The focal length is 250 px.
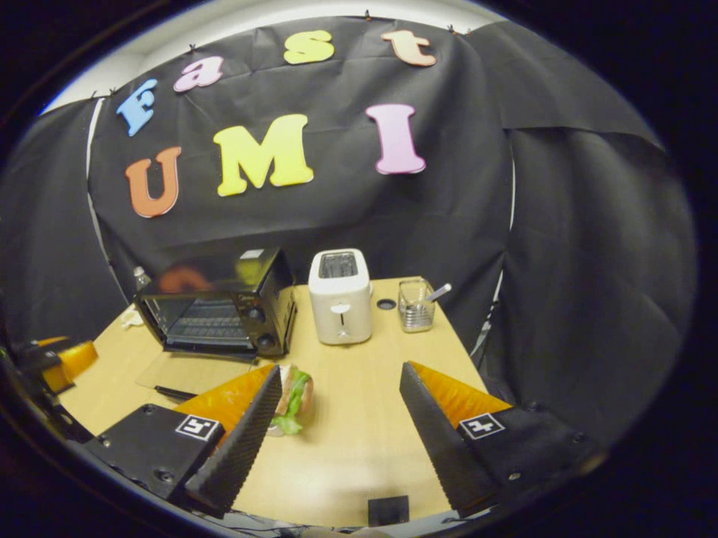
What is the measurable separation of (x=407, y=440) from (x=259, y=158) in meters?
0.940

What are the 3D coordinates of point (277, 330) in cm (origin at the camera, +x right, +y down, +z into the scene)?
(-15.4, 13.4, 42.4)

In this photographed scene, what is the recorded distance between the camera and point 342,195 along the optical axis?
0.749 meters

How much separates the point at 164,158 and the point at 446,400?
3.642 feet

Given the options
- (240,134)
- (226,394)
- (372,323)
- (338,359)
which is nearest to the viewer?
(226,394)

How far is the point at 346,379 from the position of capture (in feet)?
1.331

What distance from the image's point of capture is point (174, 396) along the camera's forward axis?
0.912 feet

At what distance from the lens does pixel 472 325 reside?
97.6cm

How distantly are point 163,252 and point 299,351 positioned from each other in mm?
746

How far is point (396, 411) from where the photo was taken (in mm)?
328

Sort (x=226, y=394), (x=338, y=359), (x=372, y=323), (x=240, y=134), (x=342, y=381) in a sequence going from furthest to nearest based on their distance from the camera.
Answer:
(x=240, y=134), (x=372, y=323), (x=338, y=359), (x=342, y=381), (x=226, y=394)

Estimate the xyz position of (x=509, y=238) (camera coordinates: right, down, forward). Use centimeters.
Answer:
(61.0, -13.9, 82.4)

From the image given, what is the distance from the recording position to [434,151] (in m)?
0.714

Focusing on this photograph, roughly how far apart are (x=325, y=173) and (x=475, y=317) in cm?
89.3

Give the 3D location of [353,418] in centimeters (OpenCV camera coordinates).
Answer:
(-0.1, 27.4, 31.9)

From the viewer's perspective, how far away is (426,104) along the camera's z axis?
640 millimetres

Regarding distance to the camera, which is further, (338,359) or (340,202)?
(340,202)

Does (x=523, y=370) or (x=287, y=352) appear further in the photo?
(x=523, y=370)

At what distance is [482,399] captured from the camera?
89 mm

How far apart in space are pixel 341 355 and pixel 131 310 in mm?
827

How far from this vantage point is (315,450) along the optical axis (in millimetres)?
256

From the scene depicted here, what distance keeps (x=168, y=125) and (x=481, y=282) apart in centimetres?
149.1

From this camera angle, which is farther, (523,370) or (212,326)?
(523,370)
